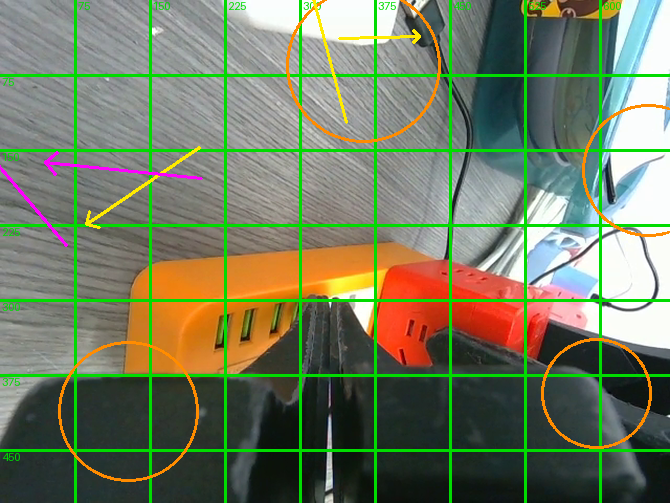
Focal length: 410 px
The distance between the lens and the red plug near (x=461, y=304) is 16.4 centimetres.
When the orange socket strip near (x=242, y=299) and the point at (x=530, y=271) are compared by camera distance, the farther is the point at (x=530, y=271).
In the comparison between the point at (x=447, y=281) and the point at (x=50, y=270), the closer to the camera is the point at (x=50, y=270).
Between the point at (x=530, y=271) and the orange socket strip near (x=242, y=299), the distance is 40.2 centimetres.
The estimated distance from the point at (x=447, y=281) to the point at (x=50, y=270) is 14.1 centimetres.
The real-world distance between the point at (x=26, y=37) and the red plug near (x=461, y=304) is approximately 15.6 centimetres.
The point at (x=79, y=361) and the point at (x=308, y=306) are 7.3 centimetres apart.
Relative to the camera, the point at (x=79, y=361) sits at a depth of 12.6 centimetres.
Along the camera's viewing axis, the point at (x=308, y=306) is 12.7 centimetres out.
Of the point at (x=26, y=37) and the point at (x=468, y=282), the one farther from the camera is the point at (x=468, y=282).
